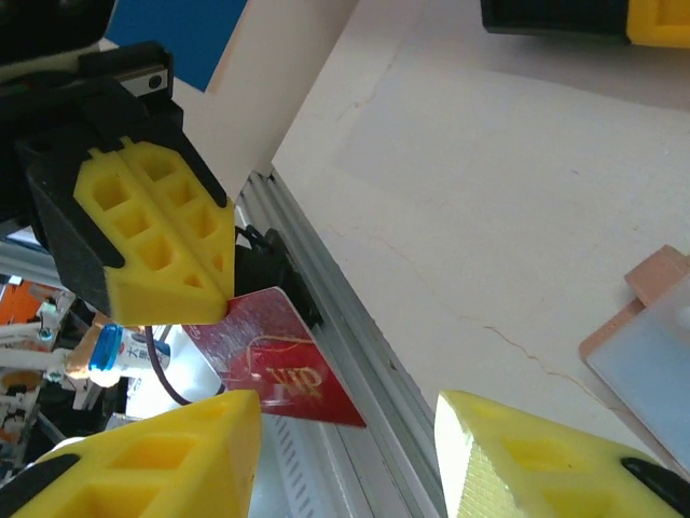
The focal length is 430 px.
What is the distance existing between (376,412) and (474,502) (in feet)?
0.819

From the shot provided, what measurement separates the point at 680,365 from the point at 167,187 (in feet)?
0.658

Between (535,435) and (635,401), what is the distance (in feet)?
0.437

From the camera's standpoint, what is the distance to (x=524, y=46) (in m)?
0.311

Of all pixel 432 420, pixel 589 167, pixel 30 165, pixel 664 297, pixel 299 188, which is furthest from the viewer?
pixel 299 188

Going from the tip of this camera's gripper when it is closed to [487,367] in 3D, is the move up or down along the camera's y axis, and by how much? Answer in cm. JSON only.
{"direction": "down", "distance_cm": 3.0}

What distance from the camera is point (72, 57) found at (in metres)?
0.147

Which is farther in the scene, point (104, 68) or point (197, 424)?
point (104, 68)

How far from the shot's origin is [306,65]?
68.1 cm

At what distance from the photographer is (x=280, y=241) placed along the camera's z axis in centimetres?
54.3

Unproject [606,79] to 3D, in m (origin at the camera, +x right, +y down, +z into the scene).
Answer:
(0.155, -0.106, 0.247)

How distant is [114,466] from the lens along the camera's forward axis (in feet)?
0.202

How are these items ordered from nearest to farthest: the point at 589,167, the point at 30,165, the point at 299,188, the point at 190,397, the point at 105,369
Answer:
1. the point at 30,165
2. the point at 589,167
3. the point at 299,188
4. the point at 190,397
5. the point at 105,369

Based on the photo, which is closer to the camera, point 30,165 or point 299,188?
point 30,165

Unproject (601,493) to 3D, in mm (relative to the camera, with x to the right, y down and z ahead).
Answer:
(35, 32, 57)

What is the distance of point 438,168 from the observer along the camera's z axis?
343 mm

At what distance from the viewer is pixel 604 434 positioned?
7.43 inches

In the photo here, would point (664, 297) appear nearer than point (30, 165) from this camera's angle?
No

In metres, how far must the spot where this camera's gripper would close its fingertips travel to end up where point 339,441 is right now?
0.261

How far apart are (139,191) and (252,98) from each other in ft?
1.959

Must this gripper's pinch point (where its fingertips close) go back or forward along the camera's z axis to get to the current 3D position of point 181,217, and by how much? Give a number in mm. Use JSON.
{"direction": "forward", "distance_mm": 49}

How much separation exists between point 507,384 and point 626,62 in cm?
19.6

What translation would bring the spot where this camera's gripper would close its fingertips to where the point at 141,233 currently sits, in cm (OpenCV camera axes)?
(-6.5, -4.2, 3.9)

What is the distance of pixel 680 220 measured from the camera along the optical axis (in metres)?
0.192

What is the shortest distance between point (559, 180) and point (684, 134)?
2.41 inches

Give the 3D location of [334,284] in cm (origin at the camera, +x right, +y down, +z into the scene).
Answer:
(-0.8, 2.4, 41.1)

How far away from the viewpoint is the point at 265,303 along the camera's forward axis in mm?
128
